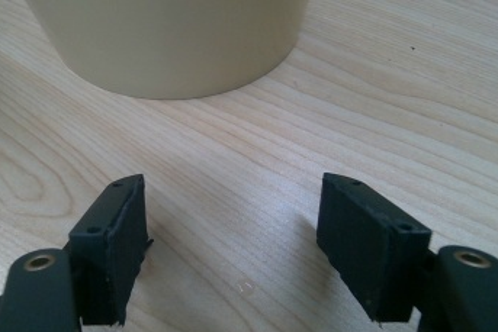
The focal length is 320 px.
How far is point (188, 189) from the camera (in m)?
0.118
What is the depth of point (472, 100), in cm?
14.1
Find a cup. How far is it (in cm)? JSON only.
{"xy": [151, 48], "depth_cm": 11.7}
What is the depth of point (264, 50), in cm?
13.4
